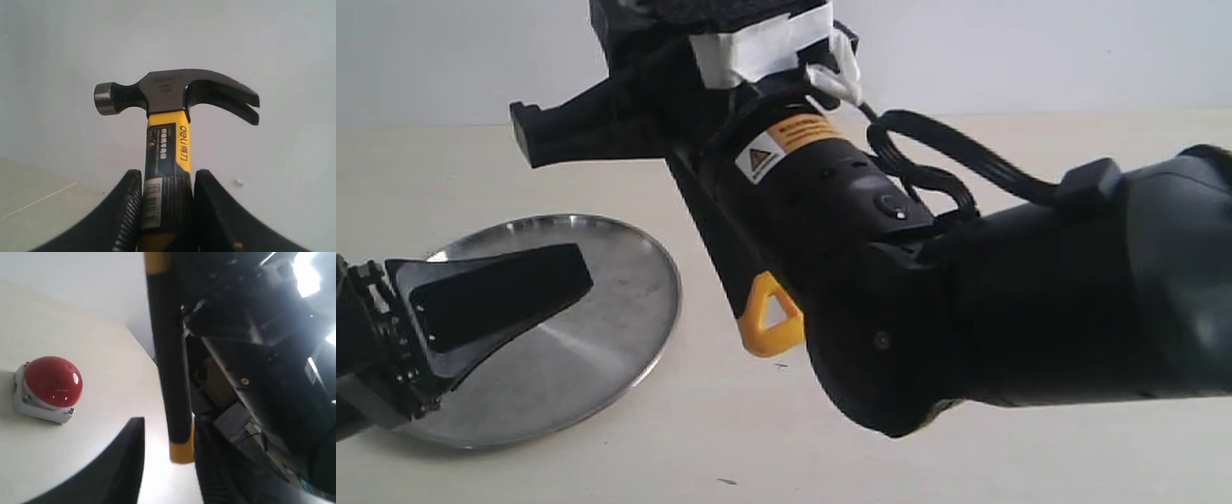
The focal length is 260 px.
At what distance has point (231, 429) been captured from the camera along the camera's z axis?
80.41 inches

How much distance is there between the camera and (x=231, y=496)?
0.201ft

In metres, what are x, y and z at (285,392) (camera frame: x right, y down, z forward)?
(0.094, 0.021, 0.207)

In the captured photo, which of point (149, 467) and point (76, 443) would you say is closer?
point (76, 443)

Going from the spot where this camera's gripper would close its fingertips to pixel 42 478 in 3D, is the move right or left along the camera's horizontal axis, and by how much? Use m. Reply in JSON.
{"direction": "left", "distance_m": 0.158}

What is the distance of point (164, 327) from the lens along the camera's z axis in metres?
0.102

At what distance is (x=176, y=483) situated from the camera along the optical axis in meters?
0.551

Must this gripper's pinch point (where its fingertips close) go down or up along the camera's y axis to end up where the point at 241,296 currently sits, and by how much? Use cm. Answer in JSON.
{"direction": "up", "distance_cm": 7.2}

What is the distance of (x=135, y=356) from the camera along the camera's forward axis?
3.063ft

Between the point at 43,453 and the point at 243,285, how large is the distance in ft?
1.113

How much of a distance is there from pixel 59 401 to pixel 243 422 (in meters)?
1.860

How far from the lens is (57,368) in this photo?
1.267ft

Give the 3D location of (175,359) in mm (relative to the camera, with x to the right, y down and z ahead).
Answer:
(3, -3, 107)

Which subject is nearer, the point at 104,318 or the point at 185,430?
the point at 185,430

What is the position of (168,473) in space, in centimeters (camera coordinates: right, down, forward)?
(0.2, 22.8, 55.3)

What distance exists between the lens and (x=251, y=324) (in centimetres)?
14.9

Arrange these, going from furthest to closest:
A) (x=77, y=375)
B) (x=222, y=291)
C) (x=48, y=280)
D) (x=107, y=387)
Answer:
(x=48, y=280), (x=107, y=387), (x=77, y=375), (x=222, y=291)

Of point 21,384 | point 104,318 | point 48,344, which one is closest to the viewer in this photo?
point 21,384

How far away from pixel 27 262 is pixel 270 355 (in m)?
0.616

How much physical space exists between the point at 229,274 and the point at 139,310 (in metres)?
0.956

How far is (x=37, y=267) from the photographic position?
2.063 feet

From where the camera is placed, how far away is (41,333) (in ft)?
1.861

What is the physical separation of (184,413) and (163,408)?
0.669 metres

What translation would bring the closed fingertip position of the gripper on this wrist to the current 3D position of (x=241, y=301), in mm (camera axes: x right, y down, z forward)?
(42, -69, 30)

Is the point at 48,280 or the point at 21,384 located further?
the point at 48,280

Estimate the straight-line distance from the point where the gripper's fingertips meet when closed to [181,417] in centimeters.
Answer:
1.0

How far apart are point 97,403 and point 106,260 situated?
442mm
